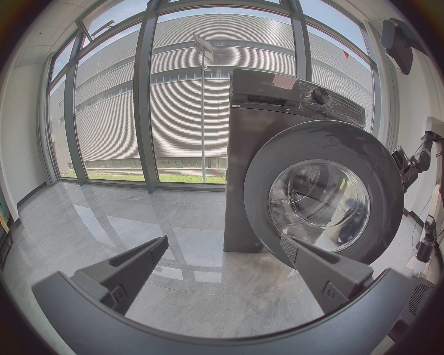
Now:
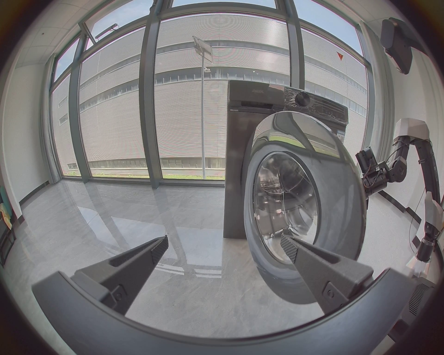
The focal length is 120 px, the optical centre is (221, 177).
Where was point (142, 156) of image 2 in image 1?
[139, 156]
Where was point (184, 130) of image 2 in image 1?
[182, 130]
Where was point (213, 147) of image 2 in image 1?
[213, 147]
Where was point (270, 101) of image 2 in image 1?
[283, 96]
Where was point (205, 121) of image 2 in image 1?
[205, 120]
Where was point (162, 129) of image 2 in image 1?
[160, 129]
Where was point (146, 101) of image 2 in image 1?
[142, 99]
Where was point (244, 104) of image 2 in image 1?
[251, 99]
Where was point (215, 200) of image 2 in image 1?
[215, 205]
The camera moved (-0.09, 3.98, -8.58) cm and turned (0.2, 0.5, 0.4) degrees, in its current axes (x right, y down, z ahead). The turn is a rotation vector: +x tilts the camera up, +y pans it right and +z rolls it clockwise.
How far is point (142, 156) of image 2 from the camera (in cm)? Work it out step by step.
Match in image 1: (139, 156)
Lens distortion: too large to triangulate
Depth: about 126.5 cm
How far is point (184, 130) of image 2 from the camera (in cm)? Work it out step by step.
Match in image 1: (182, 130)
Lens distortion: small
Corrected for the turn = (182, 130) rotated by (-0.2, -0.5, -0.4) degrees = (181, 131)
Shift in x = 181 - 184 = -3 px, too small to triangulate
Depth: about 116.7 cm
